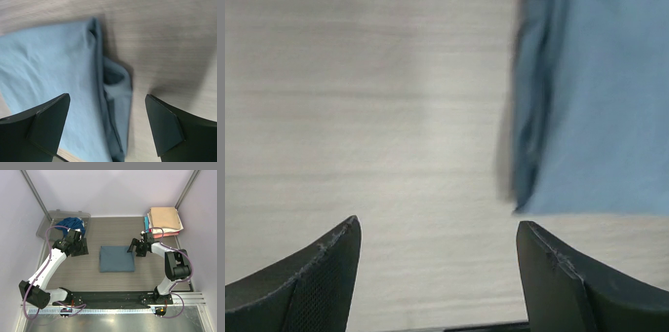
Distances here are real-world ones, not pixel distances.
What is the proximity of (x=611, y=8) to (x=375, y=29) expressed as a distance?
0.168 metres

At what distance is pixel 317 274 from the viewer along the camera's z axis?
0.310 ft

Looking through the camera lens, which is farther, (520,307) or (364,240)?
(520,307)

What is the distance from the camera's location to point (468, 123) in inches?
12.62

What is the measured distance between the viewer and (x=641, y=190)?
0.327 m

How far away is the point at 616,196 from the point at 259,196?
0.294 m

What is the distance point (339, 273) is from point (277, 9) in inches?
8.92

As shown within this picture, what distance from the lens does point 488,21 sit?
299mm

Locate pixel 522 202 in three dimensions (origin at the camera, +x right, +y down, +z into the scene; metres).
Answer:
(0.064, 0.032, 0.327)

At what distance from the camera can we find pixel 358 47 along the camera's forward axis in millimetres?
287

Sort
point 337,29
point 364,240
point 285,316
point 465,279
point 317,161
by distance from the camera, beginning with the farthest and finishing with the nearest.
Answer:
point 465,279 → point 364,240 → point 317,161 → point 337,29 → point 285,316

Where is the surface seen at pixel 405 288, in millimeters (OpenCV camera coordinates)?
(-40, 116, 357)

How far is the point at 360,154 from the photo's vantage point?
31.1 cm

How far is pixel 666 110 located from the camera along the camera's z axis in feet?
1.024

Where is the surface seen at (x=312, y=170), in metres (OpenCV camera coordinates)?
(-0.108, 0.003, 0.307)

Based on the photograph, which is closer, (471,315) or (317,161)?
(317,161)

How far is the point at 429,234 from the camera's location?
345 mm

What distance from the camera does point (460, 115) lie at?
31.7cm

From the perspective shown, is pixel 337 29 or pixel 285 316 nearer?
pixel 285 316

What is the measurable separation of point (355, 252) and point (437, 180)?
19.7 centimetres

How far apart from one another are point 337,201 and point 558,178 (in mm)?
182

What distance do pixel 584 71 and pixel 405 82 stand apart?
0.442 ft

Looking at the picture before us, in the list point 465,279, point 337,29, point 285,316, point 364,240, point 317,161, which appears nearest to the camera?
point 285,316
